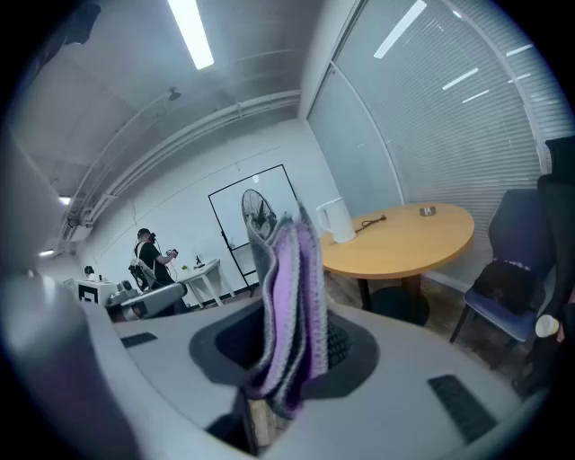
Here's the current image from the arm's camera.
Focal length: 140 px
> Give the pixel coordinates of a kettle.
<335, 220>
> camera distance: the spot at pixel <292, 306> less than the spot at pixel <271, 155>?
yes
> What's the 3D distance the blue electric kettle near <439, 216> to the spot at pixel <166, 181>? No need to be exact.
not in frame
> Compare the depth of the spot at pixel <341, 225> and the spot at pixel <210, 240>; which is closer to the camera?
the spot at pixel <341, 225>
